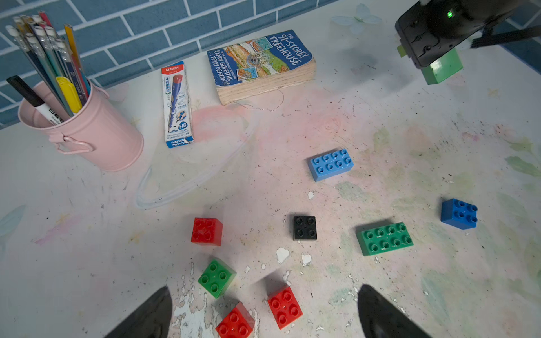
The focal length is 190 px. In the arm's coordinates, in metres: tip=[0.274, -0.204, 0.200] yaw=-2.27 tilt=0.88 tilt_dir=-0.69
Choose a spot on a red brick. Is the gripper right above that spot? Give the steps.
Red brick: at (205, 235)
Going straight down, the gripper lands at: (265, 276)
Offset right in the image ≈ -0.081 m
Offset up in the image ≈ 0.047 m
Image right, in the arm's axes = (cos(yaw), sin(yaw)) = (cos(-2.27), sin(-2.27)) = (-0.644, -0.765)
Image up, in the arm's axes = (-sin(yaw), cos(yaw)) = (0.765, -0.644)
Move = offset right · image right + offset up · image up = -0.081 · (-0.644, -0.765) + 0.047 · (0.765, -0.644) = (0.088, 0.032) m
New position = tip + move = (0.274, -0.204) + (0.088, 0.032) = (0.362, -0.172) m
Distance to move = √(0.088² + 0.032²) = 0.094 m
Lined up (within 0.02 m)? 0.094 ≥ 0.02, so no
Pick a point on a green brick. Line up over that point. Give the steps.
Green brick: at (380, 240)
Going straight down, the gripper lands at: (265, 276)
Offset right in the image ≈ 0.160 m
Offset up in the image ≈ 0.042 m
Image right, in the arm's axes = (cos(yaw), sin(yaw)) = (cos(-2.27), sin(-2.27)) = (-0.644, -0.765)
Image up, in the arm's axes = (-sin(yaw), cos(yaw)) = (0.765, -0.644)
Move = offset right · image right + offset up · image up = 0.160 · (-0.644, -0.765) + 0.042 · (0.765, -0.644) = (-0.071, -0.149) m
New position = tip + move = (0.274, -0.204) + (-0.071, -0.149) = (0.203, -0.353) m
Distance to move = √((-0.071)² + (-0.149)²) = 0.165 m
Lined up before the move (within 0.02 m)? 0.165 ≥ 0.02, so no
